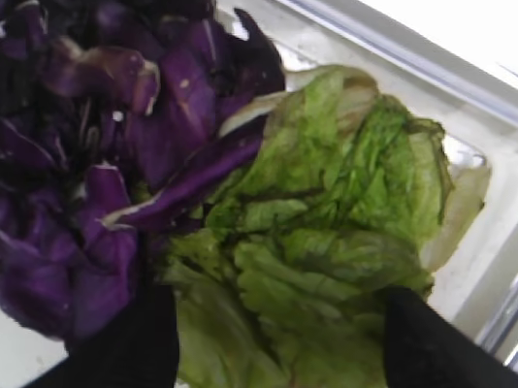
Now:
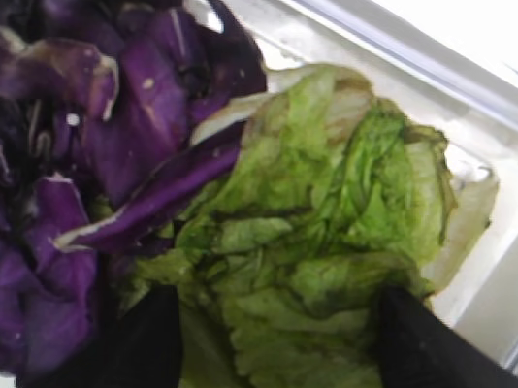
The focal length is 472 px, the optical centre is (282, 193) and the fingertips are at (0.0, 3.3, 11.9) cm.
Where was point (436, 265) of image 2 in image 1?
[435, 243]
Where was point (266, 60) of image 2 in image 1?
[284, 63]
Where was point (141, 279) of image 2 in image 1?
[174, 256]
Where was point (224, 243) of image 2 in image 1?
[248, 223]
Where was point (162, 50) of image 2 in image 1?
[196, 56]
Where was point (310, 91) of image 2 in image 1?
[323, 89]
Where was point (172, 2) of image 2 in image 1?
[204, 14]
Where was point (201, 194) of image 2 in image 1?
[227, 180]
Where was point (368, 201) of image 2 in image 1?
[370, 182]
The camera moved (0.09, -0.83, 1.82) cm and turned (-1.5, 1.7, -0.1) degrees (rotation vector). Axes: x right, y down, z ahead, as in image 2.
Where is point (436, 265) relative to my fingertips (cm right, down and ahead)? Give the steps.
Same point in image 1: (435, 243)
Lens distortion: small
Without the rotation = (435, 243) rotated by (1.5, -1.7, 0.1) degrees = (419, 230)
Shift in y = 230 - 265 = -35 px
Pixels from centre = 230 - 193 = 37 px
Depth = (focal length * move down - pixels from centre * move ahead) / shift = (472 * (-0.83) - 37 * 1.82) / (-35) = (-391.76 - 67.34) / (-35) = -459.1 / (-35) = 13.1 cm
Right of the camera = (x - centre x) * depth / focal length = (436 - 282) * 13.1 / 472 = 4.3 cm
Down from the camera = (y - centre y) * depth / focal length = (265 - 193) * 13.1 / 472 = 2.0 cm
From the fingertips = (right, down, depth) - fingertips = (4.3, 2.0, 13.1) - (0.0, 3.3, 11.9) = (4.3, -1.3, 1.2) cm
If I closed now, would that point be between the fingertips? no
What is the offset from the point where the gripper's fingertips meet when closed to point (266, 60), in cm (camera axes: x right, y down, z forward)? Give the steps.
Same point in image 1: (284, 63)
Lens distortion: small
Without the rotation = (284, 63) rotated by (1.5, -1.7, 0.1) degrees = (270, 50)
Shift in y = 50 - 60 = -10 px
Pixels from centre = 50 - 193 = -143 px
Depth = (focal length * move down - pixels from centre * move ahead) / shift = (472 * (-0.83) - (-143) * 1.82) / (-10) = (-391.76 - (-260.26)) / (-10) = -131.5 / (-10) = 13.2 cm
Right of the camera = (x - centre x) * depth / focal length = (266 - 282) * 13.2 / 472 = -0.4 cm
Down from the camera = (y - centre y) * depth / focal length = (60 - 193) * 13.2 / 472 = -3.7 cm
From the fingertips = (right, down, depth) - fingertips = (-0.4, -3.7, 13.2) - (0.0, 3.3, 11.9) = (-0.4, -7.0, 1.3) cm
If I closed now, would that point be between the fingertips? no
